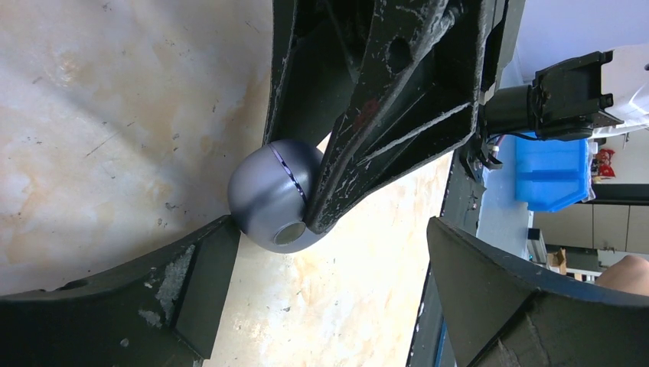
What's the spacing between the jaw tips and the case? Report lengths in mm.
36
